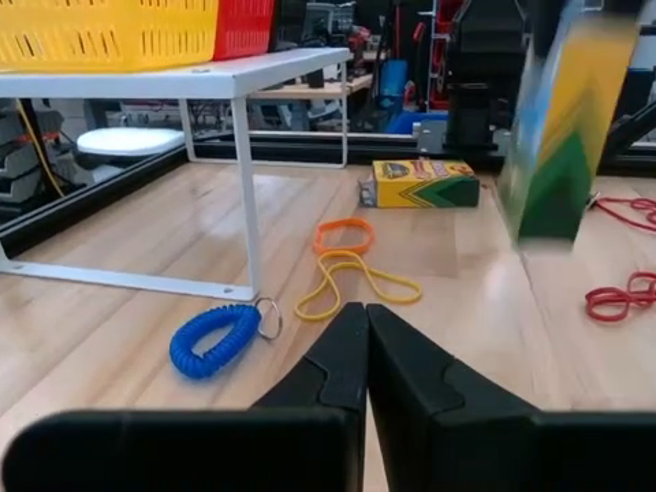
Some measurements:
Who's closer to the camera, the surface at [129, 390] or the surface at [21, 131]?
the surface at [129, 390]
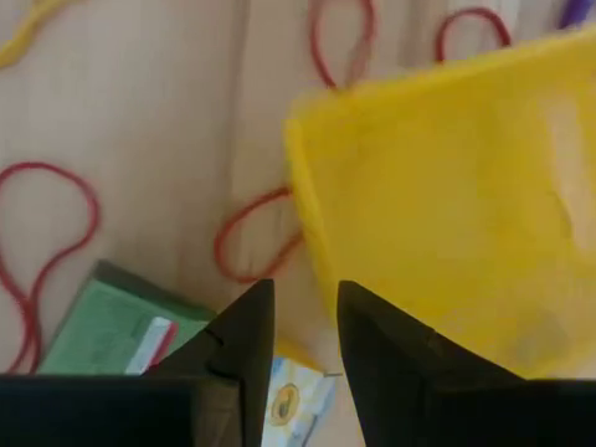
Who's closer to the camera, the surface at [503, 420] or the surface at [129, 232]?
the surface at [503, 420]
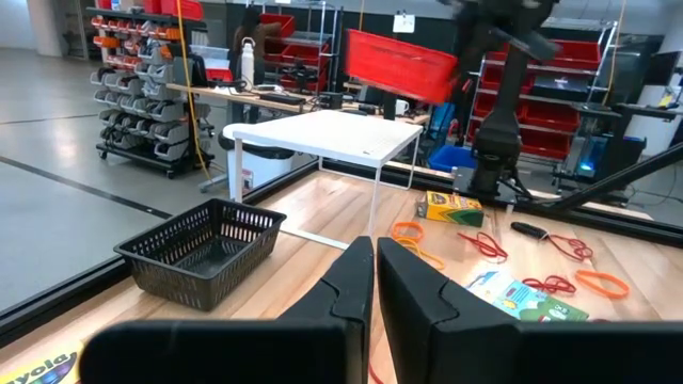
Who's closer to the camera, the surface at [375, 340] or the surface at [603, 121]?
the surface at [375, 340]
